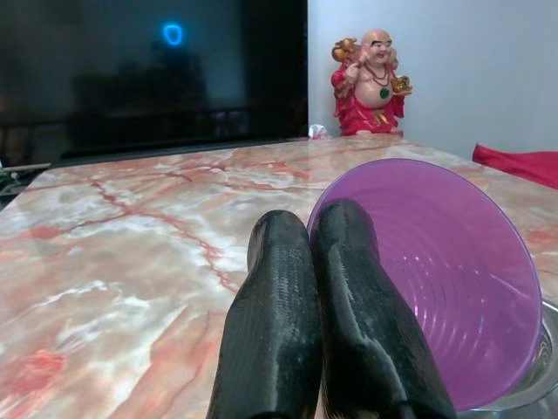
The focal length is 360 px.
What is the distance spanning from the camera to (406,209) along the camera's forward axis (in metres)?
0.14

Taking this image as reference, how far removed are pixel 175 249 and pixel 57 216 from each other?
0.824 feet

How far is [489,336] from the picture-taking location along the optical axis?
11.8 centimetres

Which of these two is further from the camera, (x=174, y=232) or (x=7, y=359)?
(x=174, y=232)

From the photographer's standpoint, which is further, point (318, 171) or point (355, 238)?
point (318, 171)

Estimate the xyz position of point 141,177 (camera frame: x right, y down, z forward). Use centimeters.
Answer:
(-28.3, -6.2, 71.4)

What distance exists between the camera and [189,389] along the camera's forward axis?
9.86 inches

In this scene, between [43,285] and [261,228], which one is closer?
[261,228]

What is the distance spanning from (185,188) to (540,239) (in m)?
0.54

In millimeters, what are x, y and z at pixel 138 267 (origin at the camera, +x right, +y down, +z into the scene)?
(-163, 68, 402)

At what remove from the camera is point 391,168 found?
5.05 inches

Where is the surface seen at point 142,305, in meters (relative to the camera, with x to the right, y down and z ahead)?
(-0.133, 0.094, 0.339)

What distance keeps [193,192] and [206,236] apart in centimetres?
17.9

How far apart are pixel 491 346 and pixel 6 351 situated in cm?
35.4

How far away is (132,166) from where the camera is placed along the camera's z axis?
79.0 cm

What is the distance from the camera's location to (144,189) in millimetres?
645

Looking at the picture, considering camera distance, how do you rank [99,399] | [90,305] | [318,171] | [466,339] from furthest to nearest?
[318,171] > [90,305] > [99,399] > [466,339]

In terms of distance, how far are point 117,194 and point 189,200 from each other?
0.15 m

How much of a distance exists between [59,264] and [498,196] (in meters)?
0.64

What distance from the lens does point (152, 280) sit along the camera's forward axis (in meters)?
0.38

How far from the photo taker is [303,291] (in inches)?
2.60

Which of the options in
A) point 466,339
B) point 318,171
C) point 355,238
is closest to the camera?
point 355,238

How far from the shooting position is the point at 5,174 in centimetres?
117.2
